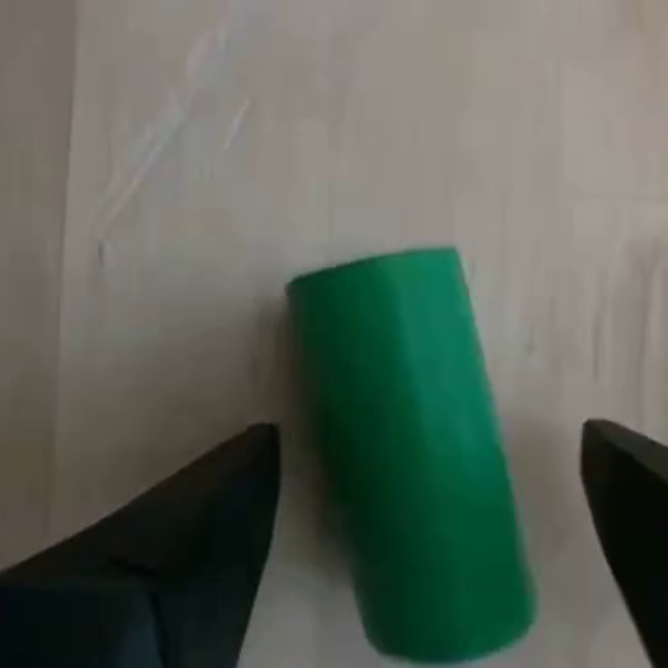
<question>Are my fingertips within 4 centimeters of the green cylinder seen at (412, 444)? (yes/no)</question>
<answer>Yes</answer>
